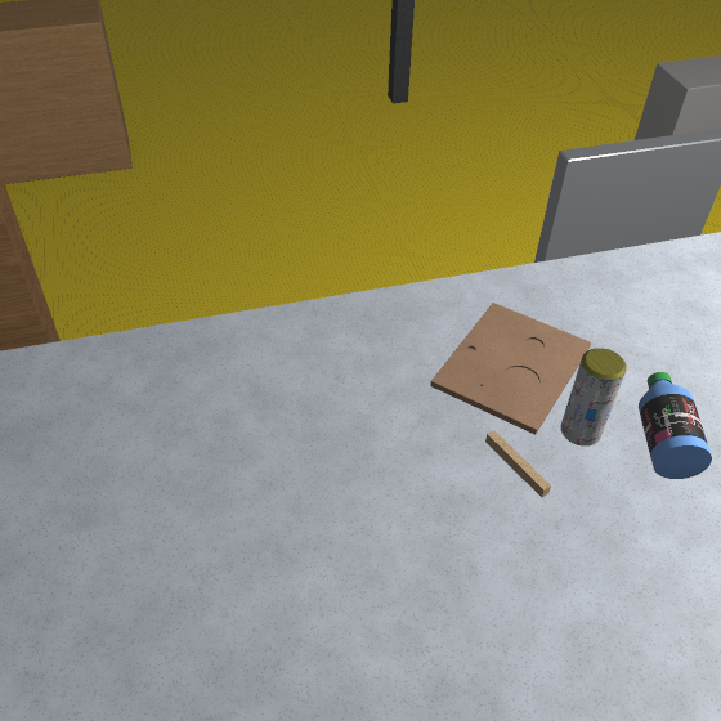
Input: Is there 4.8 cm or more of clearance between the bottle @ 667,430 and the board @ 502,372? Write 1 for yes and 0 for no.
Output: 1
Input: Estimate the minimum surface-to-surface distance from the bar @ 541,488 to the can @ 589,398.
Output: 7.6 cm.
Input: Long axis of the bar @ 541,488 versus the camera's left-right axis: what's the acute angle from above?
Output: 55°.
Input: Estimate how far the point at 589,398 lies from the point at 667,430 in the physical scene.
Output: 10.6 cm.
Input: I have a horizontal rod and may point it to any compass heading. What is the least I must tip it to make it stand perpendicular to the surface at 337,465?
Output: 90°.
